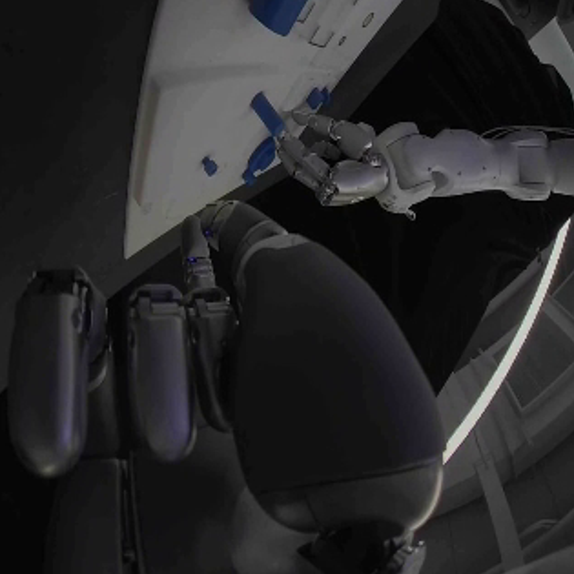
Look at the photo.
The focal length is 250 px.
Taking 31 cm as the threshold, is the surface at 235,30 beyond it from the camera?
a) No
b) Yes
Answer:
a)
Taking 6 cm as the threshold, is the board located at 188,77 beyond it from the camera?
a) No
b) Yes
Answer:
b)
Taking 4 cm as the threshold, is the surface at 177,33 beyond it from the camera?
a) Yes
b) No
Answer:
a)
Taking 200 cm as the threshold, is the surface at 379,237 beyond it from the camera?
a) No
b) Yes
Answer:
a)
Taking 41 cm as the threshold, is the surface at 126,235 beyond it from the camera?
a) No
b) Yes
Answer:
a)
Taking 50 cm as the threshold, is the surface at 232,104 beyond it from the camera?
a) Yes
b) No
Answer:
b)
